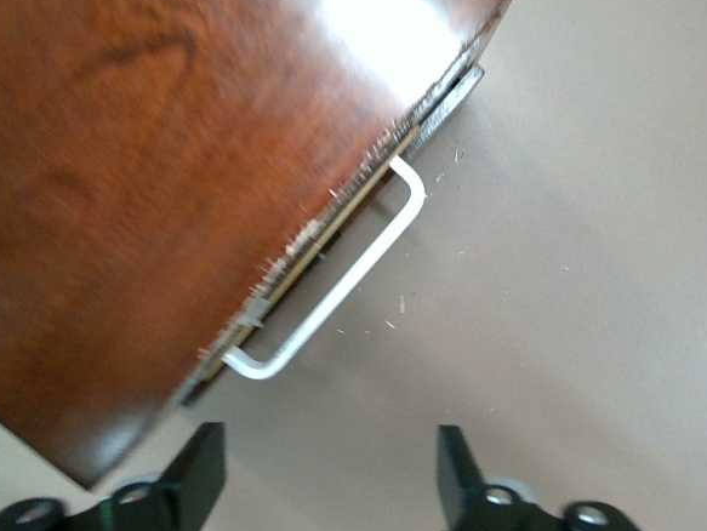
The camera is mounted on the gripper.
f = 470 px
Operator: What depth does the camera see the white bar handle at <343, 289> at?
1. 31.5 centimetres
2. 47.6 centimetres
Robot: 1
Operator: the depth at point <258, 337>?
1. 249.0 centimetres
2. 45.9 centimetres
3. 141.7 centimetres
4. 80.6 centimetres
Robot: 2
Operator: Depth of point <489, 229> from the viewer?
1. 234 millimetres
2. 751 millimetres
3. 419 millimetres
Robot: 3
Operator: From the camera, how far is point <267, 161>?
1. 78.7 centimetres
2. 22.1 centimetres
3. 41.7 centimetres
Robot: 2
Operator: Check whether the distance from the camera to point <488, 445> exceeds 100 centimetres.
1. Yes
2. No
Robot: 2
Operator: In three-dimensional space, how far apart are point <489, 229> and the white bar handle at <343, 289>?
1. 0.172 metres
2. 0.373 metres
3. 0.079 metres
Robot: 1
